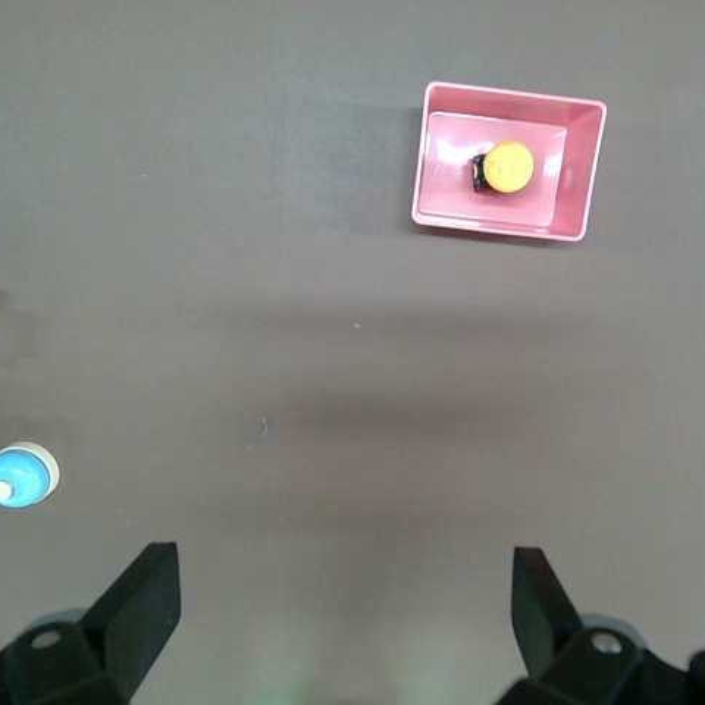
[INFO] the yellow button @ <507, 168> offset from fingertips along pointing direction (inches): 12
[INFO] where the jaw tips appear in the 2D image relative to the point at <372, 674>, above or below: above
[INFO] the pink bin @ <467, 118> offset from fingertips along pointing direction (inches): 15
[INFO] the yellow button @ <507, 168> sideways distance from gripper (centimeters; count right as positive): +11
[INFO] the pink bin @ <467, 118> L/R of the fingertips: right
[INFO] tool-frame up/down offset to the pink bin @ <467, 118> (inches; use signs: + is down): -9
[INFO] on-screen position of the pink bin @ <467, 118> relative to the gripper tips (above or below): above
